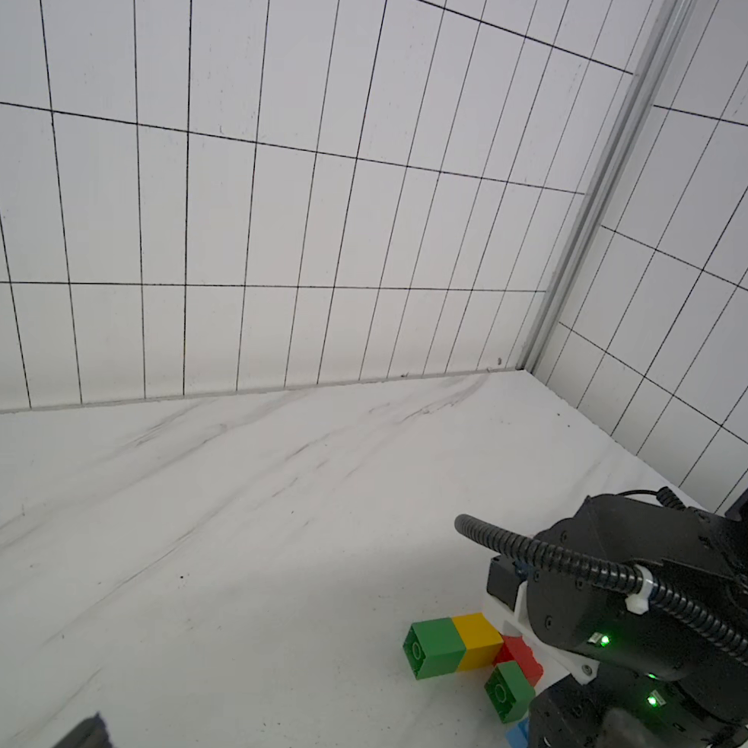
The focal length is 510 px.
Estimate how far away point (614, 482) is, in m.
0.725
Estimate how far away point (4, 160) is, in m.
0.471
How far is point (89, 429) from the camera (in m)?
0.576
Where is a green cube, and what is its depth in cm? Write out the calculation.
Location: (432, 644)
Opposite edges: (406, 653), (462, 641)
Size in the image = √((462 − 406)² + (653 − 641)²) = 57 px
Actual size ≈ 4.7 cm
Depth = focal length × actual size / size in the image = 510 × 4.7 / 57 = 42.1 cm
